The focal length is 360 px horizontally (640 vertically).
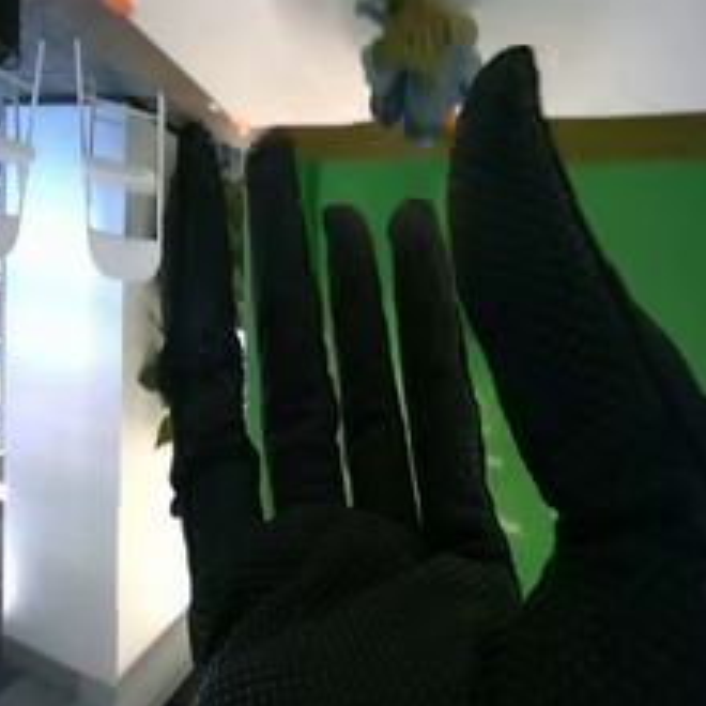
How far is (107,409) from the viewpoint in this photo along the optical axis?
8.802ft

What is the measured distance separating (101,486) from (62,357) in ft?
2.005

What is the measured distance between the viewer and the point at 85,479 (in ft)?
8.933

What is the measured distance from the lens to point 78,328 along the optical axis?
8.794ft

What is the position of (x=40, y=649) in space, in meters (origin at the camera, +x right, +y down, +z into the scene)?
(-2.429, 1.297, 2.824)

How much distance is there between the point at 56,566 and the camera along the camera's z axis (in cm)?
278.0

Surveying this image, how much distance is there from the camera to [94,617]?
2761mm

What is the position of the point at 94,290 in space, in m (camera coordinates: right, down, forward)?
(-1.896, -0.259, 2.655)

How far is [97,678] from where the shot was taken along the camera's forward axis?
9.091ft

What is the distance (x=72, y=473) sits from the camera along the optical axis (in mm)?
2732

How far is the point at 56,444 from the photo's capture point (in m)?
2.739

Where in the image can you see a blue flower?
[421, 75]

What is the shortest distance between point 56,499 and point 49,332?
715mm
